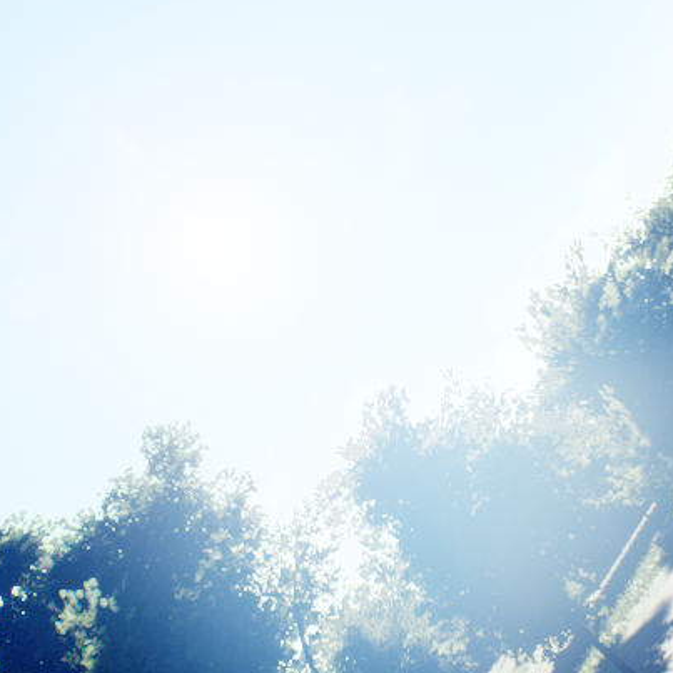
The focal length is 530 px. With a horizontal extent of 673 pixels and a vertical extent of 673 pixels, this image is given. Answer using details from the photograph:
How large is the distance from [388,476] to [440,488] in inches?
46.7

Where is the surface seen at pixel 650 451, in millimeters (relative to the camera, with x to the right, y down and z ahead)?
(3798, 1399, 5882)

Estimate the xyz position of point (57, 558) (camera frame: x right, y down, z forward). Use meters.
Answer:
(-19.81, 16.35, 40.79)

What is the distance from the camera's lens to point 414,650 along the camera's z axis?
1651cm

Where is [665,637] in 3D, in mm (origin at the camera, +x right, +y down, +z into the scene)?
(9221, 8449, 13185)

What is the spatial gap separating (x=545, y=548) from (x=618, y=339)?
530 centimetres

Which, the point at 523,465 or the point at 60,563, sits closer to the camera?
the point at 523,465

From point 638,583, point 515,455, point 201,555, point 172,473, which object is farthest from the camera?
point 172,473

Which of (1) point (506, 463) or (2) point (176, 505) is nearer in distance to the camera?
(1) point (506, 463)

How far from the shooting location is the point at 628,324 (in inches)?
272

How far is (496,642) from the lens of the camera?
387 inches

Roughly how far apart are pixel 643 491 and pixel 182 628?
3328cm

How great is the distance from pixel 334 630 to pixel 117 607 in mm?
17413

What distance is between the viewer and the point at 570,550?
9.45 m

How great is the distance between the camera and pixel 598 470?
2318 centimetres

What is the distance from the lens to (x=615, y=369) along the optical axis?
7.11 m

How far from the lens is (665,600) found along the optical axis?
15.4m

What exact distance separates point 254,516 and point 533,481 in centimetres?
3556

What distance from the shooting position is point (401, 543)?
10297 mm

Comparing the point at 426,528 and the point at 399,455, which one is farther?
the point at 399,455

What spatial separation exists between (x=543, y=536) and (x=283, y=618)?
29940mm

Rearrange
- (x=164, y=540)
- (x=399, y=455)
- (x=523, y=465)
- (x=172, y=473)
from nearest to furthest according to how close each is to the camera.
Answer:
(x=523, y=465) < (x=399, y=455) < (x=164, y=540) < (x=172, y=473)

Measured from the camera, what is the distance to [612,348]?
6.87m
